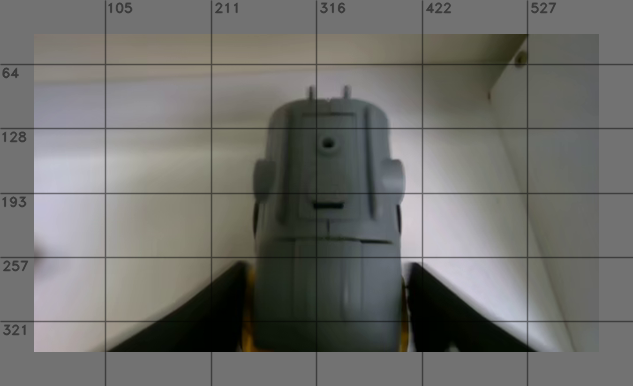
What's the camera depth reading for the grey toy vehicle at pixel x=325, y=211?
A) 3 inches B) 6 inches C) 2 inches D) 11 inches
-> A
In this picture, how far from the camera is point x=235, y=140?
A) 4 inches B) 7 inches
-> B
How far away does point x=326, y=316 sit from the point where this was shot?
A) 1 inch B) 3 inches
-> B
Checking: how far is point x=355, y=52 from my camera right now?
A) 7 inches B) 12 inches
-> A
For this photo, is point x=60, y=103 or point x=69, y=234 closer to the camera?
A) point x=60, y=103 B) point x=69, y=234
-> B
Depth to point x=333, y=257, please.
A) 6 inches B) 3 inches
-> B
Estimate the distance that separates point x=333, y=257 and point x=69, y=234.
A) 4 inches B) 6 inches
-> B
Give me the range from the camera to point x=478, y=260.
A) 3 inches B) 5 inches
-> B
